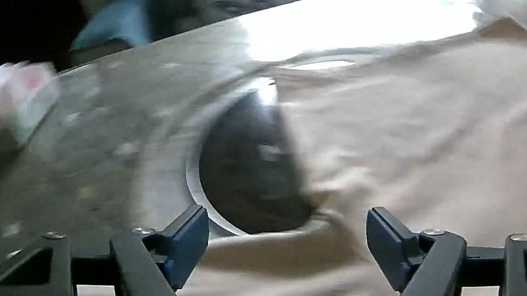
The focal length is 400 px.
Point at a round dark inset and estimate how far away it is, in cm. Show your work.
Pixel: (248, 177)
Opposite edges: (199, 180), (289, 152)
Size in pixels = √((289 - 199)² + (180 - 152)²) = 94 px
Real size ≈ 7.2 cm
Distance from the camera = focal length · real size / size in pixels = 400 · 7.2 / 94 = 30.6 cm
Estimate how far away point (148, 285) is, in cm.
7.6
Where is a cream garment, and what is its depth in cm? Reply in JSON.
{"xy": [484, 136], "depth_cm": 26.7}
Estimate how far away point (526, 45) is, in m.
0.355
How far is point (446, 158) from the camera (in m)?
0.258
